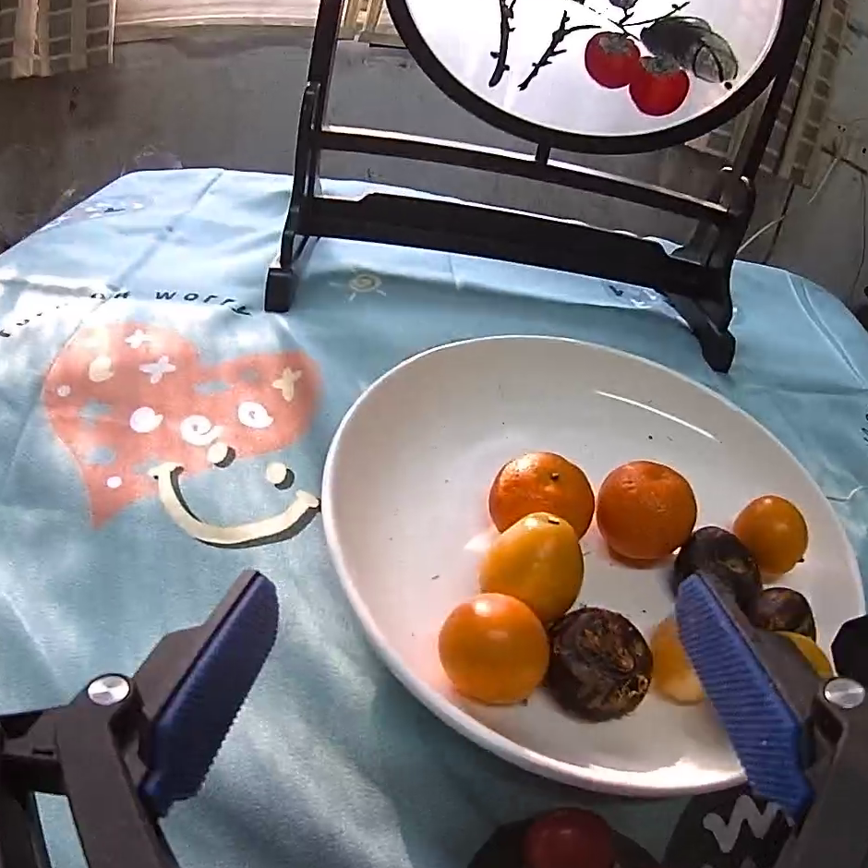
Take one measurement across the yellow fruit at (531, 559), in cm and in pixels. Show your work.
Physical span ≈ 3.5 cm
Edge pixels: (494, 540), (580, 585)
Apparent span = √((580 − 494)² + (585 − 540)²) = 97 px
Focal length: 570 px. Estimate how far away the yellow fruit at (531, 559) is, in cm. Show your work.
Distance = focal length × physical span / apparent span = 570 × 3.5 / 97 = 20.6 cm
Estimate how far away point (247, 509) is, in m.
0.228
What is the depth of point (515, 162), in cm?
38.9
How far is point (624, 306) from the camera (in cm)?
47.9
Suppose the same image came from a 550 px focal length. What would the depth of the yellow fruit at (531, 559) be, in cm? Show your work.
Distance = focal length × physical span / apparent span = 550 × 3.5 / 97 = 19.8 cm
